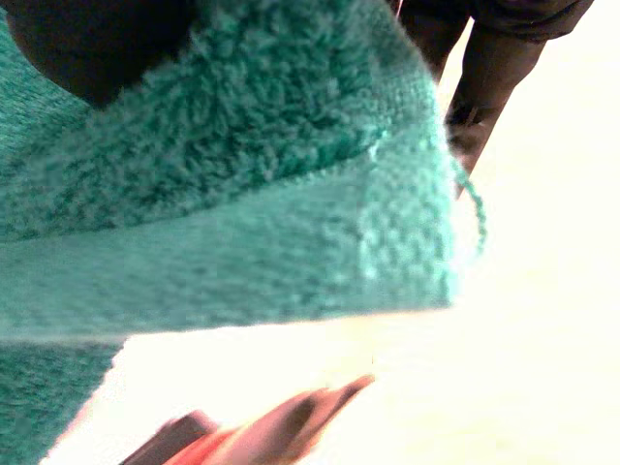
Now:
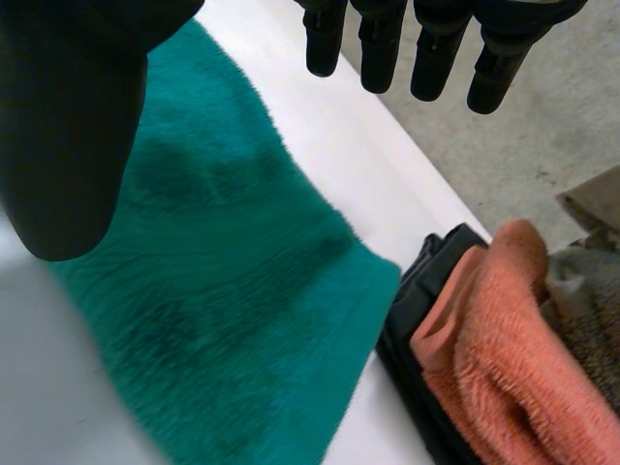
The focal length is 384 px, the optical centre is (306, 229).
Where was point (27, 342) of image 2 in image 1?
out of view
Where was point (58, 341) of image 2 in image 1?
out of view
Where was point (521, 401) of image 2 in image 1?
out of view
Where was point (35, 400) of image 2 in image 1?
out of view
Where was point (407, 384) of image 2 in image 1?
out of view
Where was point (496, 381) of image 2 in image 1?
out of view
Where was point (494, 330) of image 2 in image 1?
out of view
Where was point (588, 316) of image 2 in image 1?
out of view
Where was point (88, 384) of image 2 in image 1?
out of view
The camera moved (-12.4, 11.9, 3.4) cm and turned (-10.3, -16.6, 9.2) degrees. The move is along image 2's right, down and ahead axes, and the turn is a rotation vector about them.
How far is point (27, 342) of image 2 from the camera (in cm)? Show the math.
Same point in image 1: out of view, so can't triangulate
Depth by eye ≈ 12.0 cm
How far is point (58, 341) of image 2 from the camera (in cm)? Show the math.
Same point in image 1: out of view, so can't triangulate
Depth by eye ≈ 12.6 cm
